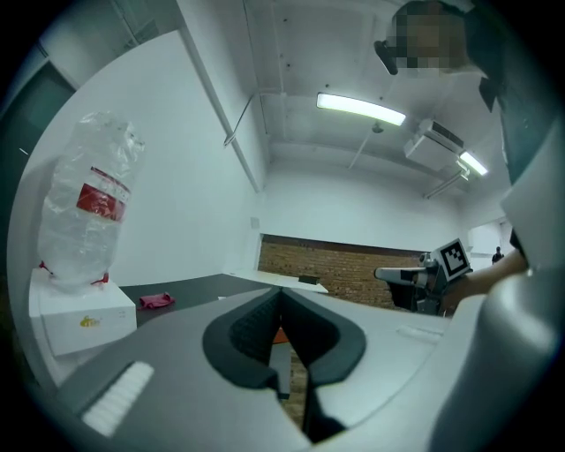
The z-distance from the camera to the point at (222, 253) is 132 cm.
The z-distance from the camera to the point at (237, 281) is 113 cm.
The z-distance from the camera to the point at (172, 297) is 49 cm.
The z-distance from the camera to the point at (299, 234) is 210 cm.
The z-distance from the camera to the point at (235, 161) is 131 cm.
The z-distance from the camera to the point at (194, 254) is 90 cm.
